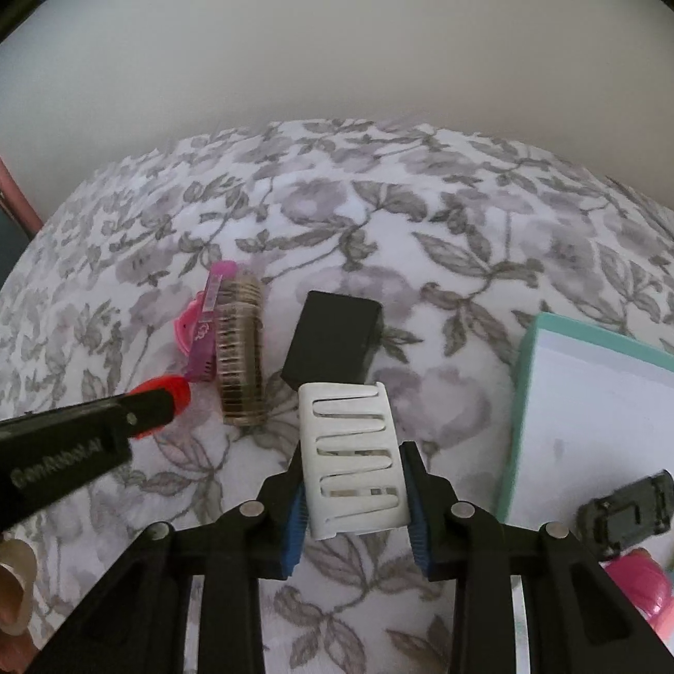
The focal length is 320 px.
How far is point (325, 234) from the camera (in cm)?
22.6
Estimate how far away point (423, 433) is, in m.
0.160
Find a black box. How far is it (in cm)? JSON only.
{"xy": [337, 335], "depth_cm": 15.9}
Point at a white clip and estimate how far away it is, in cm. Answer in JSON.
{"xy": [354, 480], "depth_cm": 8.8}
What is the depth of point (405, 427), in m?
0.162
